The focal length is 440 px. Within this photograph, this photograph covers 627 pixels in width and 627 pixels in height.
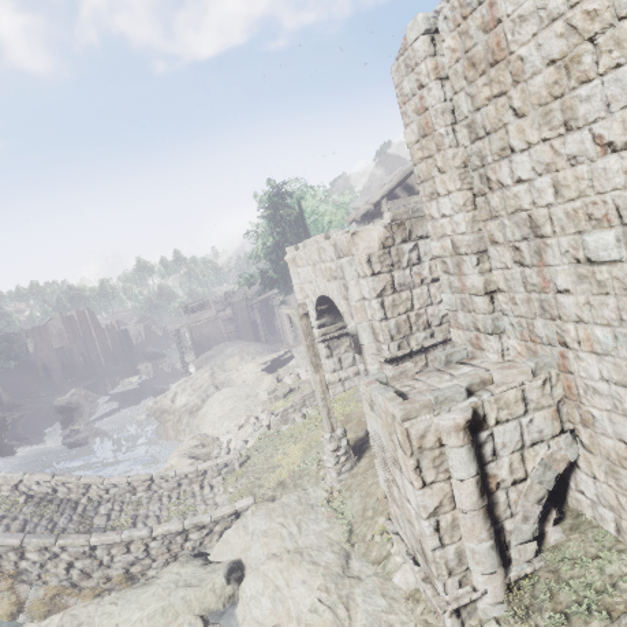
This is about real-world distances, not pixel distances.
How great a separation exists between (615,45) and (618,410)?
439 cm

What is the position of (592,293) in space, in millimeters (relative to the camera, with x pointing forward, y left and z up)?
(5434, -3669, 268)

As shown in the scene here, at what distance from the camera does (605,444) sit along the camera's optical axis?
591 centimetres

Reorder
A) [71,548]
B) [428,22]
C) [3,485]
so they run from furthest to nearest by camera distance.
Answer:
[3,485] → [71,548] → [428,22]

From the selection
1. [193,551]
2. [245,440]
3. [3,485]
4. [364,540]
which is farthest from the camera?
[245,440]

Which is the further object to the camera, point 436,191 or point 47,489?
point 47,489

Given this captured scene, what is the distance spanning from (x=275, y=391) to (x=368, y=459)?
465 inches

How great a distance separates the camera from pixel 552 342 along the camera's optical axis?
637cm

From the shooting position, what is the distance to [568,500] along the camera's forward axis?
22.9ft

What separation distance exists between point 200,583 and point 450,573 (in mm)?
6137

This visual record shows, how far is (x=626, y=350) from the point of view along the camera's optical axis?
5168 millimetres

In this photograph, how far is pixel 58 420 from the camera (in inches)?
2134

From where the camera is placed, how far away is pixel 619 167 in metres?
4.64

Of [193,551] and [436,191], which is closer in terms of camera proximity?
[436,191]

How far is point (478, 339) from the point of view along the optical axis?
7.78 metres

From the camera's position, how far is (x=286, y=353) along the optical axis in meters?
33.0

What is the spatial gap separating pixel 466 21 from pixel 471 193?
8.11 ft

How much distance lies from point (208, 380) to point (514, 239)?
2649cm

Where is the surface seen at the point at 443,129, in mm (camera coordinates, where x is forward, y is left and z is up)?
(7049, -2156, 3026)

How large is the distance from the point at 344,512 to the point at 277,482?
3.73 meters

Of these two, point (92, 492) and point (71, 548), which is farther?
point (92, 492)

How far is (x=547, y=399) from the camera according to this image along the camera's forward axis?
6.40 metres

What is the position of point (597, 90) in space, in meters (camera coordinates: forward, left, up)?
(4.66, -3.19, 2.49)
